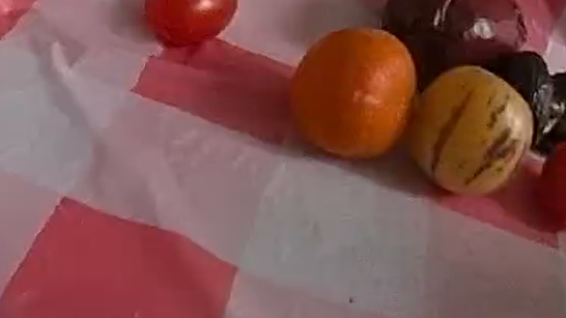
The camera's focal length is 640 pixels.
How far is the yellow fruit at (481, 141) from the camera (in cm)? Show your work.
Physical size ≈ 4.2 cm
Opposite edges: (424, 90), (514, 171)
Apparent size = √((514 - 424)² + (171 - 90)²) = 121 px
Distance from the camera = focal length × physical size / apparent size = 640 × 4.2 / 121 = 22.2 cm
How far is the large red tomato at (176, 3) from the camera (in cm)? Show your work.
Physical size ≈ 3.5 cm
Opposite edges: (145, 3), (236, 3)
Apparent size = 236 - 145 = 91 px
Distance from the camera = focal length × physical size / apparent size = 640 × 3.5 / 91 = 24.6 cm
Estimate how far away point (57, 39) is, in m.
0.223
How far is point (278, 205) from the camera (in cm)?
20.0
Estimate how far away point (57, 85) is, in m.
0.208
